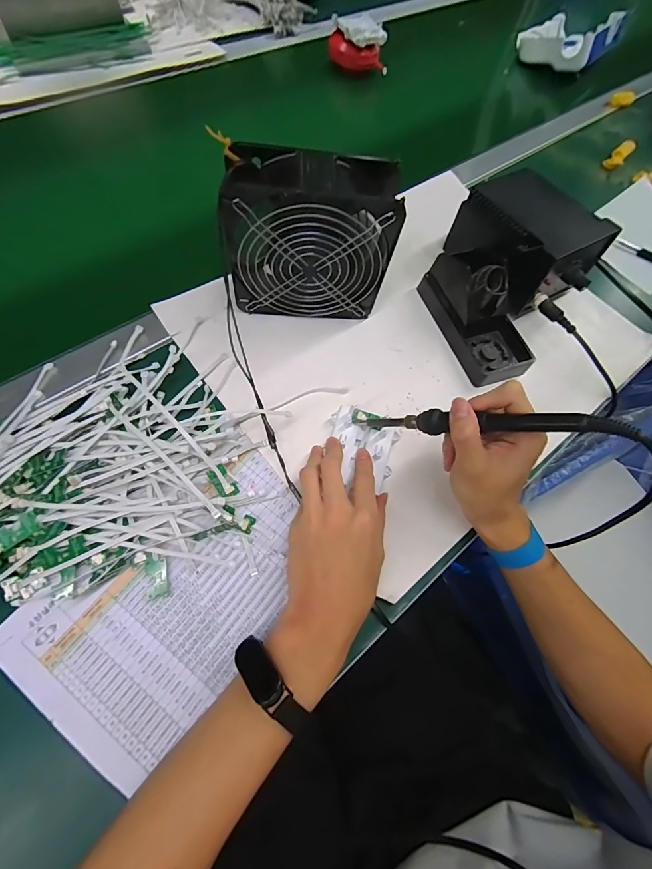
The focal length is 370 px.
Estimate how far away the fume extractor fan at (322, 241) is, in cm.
37.5
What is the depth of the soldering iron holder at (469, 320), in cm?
42.1
